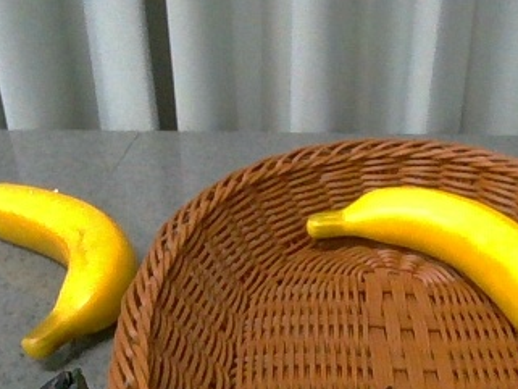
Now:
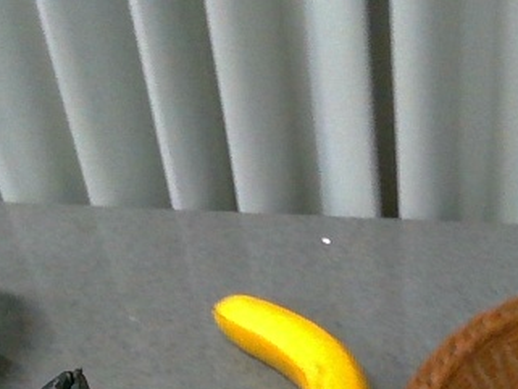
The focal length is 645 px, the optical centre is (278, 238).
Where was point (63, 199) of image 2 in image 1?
out of view
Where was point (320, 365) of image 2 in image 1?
[80, 229]
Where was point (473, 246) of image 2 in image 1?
[246, 148]
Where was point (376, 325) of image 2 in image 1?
[148, 211]
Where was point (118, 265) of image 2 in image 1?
out of view
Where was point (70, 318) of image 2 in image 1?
out of view
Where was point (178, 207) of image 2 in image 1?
out of view
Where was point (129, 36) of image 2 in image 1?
out of view
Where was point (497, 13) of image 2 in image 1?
out of view
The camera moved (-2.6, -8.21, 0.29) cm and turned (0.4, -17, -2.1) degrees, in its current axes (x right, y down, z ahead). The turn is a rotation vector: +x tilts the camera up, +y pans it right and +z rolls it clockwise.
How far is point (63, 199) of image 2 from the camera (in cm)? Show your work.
Match in image 1: out of view, so can't triangulate
Depth by eye ≈ 78.3 cm
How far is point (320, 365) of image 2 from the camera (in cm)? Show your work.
Match in image 1: (80, 229)
Lens distortion: small
Without the rotation = (80, 229) rotated by (-0.4, 17, 2.1) degrees = (278, 230)
Shift in y = 230 − 365 = -135 px
Pixels from centre = 230 − 238 = -8 px
Depth = (focal length × move down − pixels from centre × move ahead) / shift = (645 × (-8.21) − (-8) × 0.29) / (-135) = (-5295.45 − (-2.32)) / (-135) = -5293.13 / (-135) = 39.2 cm
